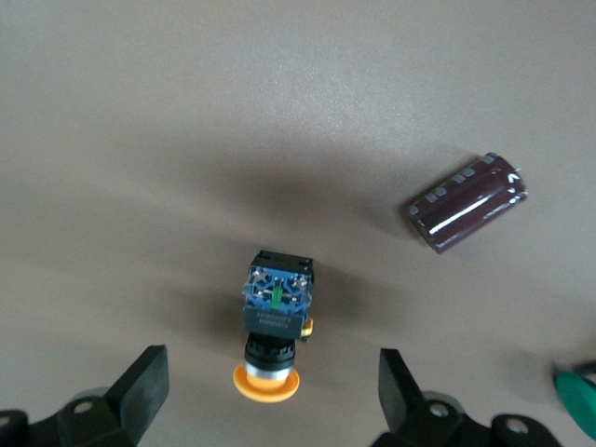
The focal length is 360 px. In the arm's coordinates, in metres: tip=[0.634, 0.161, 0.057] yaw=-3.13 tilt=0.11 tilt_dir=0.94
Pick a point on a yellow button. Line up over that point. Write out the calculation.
Yellow button: pixel (273, 337)
Where the gripper would land: (283, 325)
Gap right in the picture ≈ -0.006 m
Gap up in the picture ≈ -0.009 m
Picture right, in the arm's axes = (cos(yaw), sin(yaw)) = (cos(-3.13), sin(-3.13)) = (-1.000, -0.012)
Picture up, in the arm's axes = (-sin(yaw), cos(yaw)) = (0.012, -1.000)
Move = gap right · picture right + gap up · picture up = -0.006 · (-1.000, -0.012) + (-0.009) · (0.012, -1.000) = (0.006, 0.009) m
Goal = tip + move = (0.634, 0.161) + (0.006, 0.009) = (0.640, 0.170) m
Distance to move = √(0.006² + 0.009²) = 0.011 m
Already lined up (within 0.02 m)? 0.011 < 0.02, so yes
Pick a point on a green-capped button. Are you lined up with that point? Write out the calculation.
Green-capped button: pixel (576, 393)
Where the gripper would land: (283, 325)
Gap right in the picture ≈ 0.166 m
Gap up in the picture ≈ -0.046 m
Picture right, in the arm's axes = (cos(yaw), sin(yaw)) = (cos(-3.13), sin(-3.13)) = (-1.000, -0.012)
Picture up, in the arm's axes = (-sin(yaw), cos(yaw)) = (0.012, -1.000)
Move = gap right · picture right + gap up · picture up = 0.166 · (-1.000, -0.012) + (-0.046) · (0.012, -1.000) = (-0.167, 0.044) m
Goal = tip + move = (0.634, 0.161) + (-0.167, 0.044) = (0.467, 0.205) m
Distance to move = √((-0.167)² + 0.044²) = 0.173 m
Lined up (within 0.02 m)? 0.173 ≥ 0.02, so no
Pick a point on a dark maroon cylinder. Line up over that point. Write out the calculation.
Dark maroon cylinder: pixel (467, 203)
Where the gripper would land: (283, 325)
Gap right in the picture ≈ 0.092 m
Gap up in the picture ≈ 0.066 m
Picture right, in the arm's axes = (cos(yaw), sin(yaw)) = (cos(-3.13), sin(-3.13)) = (-1.000, -0.012)
Picture up, in the arm's axes = (-sin(yaw), cos(yaw)) = (0.012, -1.000)
Move = gap right · picture right + gap up · picture up = 0.092 · (-1.000, -0.012) + 0.066 · (0.012, -1.000) = (-0.091, -0.067) m
Goal = tip + move = (0.634, 0.161) + (-0.091, -0.067) = (0.543, 0.094) m
Distance to move = √((-0.091)² + (-0.067)²) = 0.113 m
Already lined up (within 0.02 m)? 0.113 ≥ 0.02, so no
